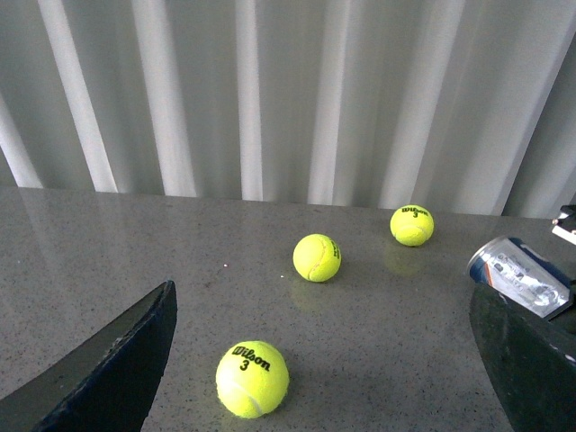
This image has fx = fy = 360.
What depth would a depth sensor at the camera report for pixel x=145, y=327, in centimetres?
8.0
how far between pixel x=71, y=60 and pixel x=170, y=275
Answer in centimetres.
37.9
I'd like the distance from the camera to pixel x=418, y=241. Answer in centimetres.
59.1
